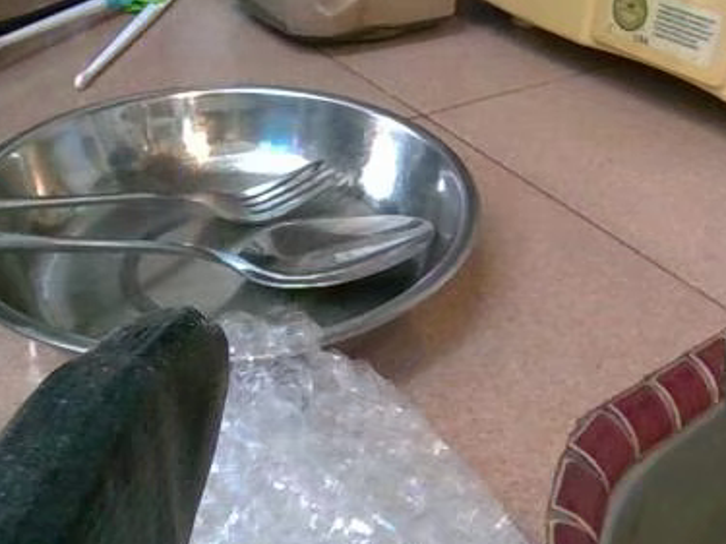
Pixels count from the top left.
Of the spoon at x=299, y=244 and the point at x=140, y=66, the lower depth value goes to the spoon at x=299, y=244.
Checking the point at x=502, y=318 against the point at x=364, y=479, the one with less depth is the point at x=364, y=479.
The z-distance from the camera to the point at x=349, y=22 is 16.6 inches.
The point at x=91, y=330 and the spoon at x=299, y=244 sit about 2.8 inches from each other.
